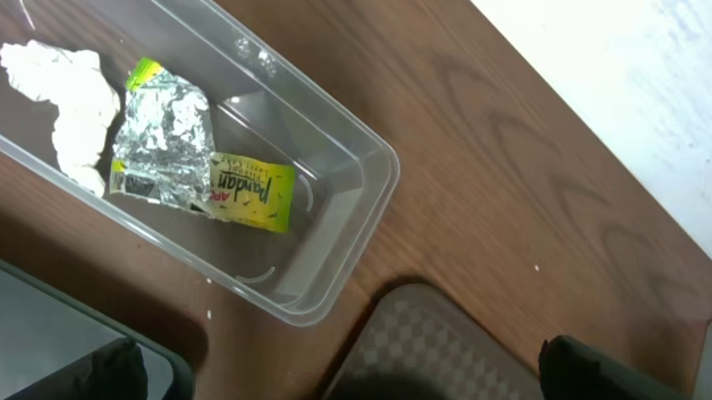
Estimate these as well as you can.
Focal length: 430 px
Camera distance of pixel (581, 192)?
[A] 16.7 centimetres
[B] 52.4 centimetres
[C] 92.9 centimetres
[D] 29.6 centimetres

[B] 52.4 centimetres

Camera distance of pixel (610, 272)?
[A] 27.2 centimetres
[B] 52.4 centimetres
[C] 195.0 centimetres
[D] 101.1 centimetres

[B] 52.4 centimetres

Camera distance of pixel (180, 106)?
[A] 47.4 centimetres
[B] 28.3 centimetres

[B] 28.3 centimetres

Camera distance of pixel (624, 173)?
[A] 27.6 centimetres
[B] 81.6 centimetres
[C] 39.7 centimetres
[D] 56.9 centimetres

[D] 56.9 centimetres

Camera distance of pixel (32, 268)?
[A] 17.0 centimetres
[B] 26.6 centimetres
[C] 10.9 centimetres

[B] 26.6 centimetres

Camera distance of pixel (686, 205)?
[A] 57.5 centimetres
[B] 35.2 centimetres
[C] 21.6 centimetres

[A] 57.5 centimetres

